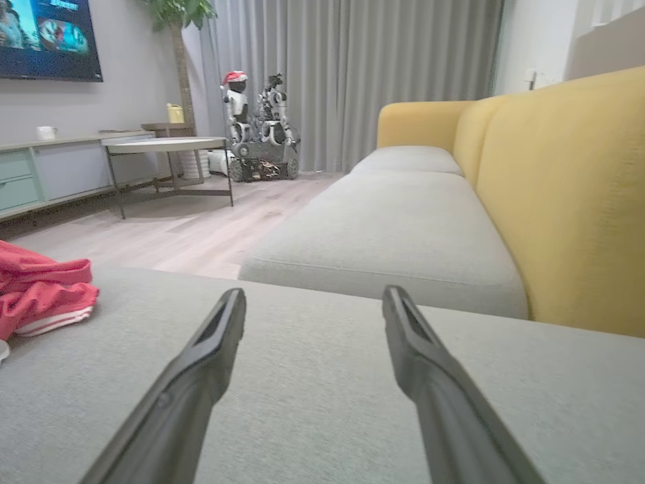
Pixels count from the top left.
point (306, 79)/point (277, 323) closer to camera ... point (277, 323)
distance between point (306, 79) and point (60, 149) ... 246.2 centimetres
estimated depth of point (322, 230) ... 76.2 centimetres
deeper object, point (473, 73) vs point (60, 149) ... point (473, 73)
dist point (473, 73) to point (572, 200) ... 332.0 centimetres
point (572, 200) depth value ... 53.2 centimetres
camera-to-point (324, 237) distance ... 73.3 centimetres
estimated 3D distance, point (324, 237) to point (322, 230) ... 3.2 centimetres
